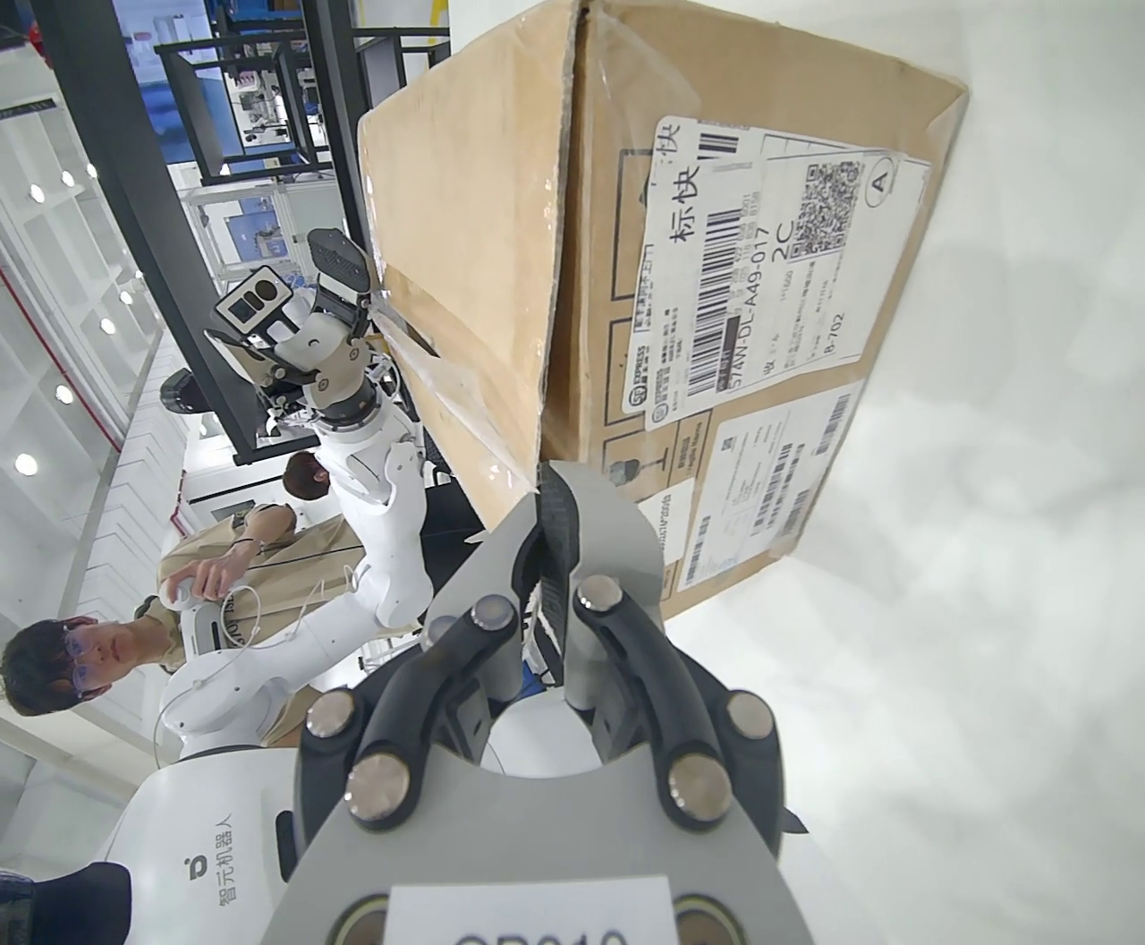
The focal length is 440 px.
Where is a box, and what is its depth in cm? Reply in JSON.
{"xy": [465, 224], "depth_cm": 14.4}
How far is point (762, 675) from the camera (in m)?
0.34
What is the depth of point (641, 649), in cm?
7.2
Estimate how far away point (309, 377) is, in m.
0.34
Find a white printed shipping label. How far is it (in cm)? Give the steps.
Position in the image: (768, 267)
Endpoints: (762, 389), (795, 134)
Size in pixels = sqrt((795 - 762)^2 + (389 - 134)^2) = 257 px
Physical size: about 8.2 cm
Depth = focal length * physical size / size in pixels = 440 * 8.2 / 257 = 14.0 cm
